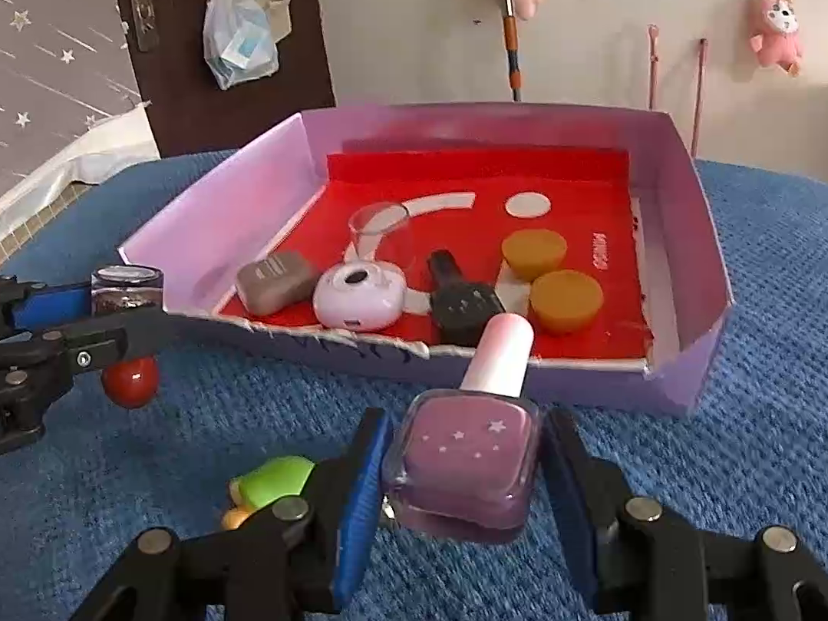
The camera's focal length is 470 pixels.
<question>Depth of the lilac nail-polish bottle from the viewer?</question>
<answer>4.1 inches</answer>
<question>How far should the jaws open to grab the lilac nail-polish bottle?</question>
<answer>1.3 inches</answer>
